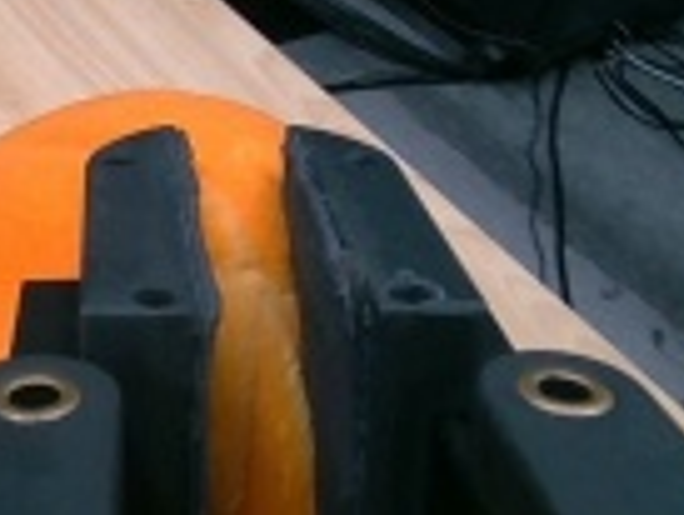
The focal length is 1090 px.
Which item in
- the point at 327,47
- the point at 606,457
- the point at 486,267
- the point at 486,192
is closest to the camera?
the point at 606,457

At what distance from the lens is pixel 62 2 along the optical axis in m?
0.662

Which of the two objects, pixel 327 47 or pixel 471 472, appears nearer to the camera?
pixel 471 472

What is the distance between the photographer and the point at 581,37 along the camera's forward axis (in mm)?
1921

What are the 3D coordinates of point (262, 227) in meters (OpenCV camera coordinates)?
(-0.009, -0.003, 0.117)

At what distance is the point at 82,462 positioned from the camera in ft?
0.216

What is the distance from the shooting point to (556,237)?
1690mm

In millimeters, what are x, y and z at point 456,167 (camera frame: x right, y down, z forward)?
(171, -143, 1744)

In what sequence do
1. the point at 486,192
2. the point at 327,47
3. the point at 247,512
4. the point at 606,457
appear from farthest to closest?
the point at 327,47 > the point at 486,192 > the point at 247,512 > the point at 606,457

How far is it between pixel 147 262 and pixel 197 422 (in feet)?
0.043

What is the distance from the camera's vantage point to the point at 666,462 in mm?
72

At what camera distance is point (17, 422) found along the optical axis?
6.8 centimetres

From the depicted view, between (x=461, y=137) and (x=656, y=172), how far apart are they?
0.324 metres

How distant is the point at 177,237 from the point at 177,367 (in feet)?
0.046

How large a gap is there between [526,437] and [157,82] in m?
0.583

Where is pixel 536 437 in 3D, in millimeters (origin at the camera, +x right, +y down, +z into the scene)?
(12, 11, 74)

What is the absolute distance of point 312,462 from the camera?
3.84 inches

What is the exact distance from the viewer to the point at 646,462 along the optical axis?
7.2cm

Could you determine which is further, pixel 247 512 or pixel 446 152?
pixel 446 152

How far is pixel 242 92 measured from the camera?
650mm

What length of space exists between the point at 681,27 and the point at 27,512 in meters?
2.297

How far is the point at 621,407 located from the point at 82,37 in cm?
60.9

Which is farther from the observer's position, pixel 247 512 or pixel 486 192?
pixel 486 192
